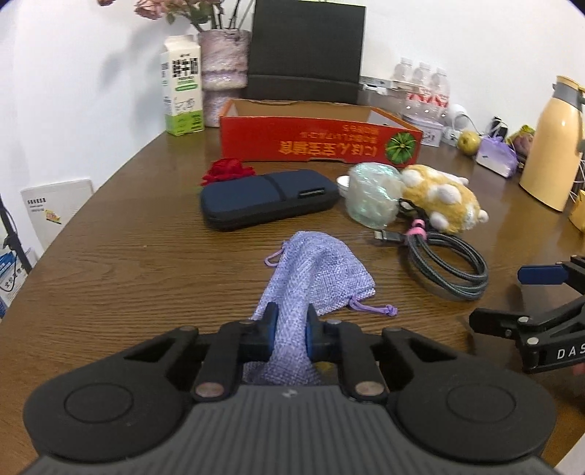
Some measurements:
> By the rule that equal-sized things look smaller with distance, which of two equal-sized objects at these positions would seem largest, the purple pouch or the red flower at (227,170)?
the purple pouch
> To retreat from the milk carton at (182,97), should a gripper at the image's centre head right or left in the picture?
right
> If I'm facing the camera, should I look to my left or right of the purple pouch to find the red flower at (227,170)?
right
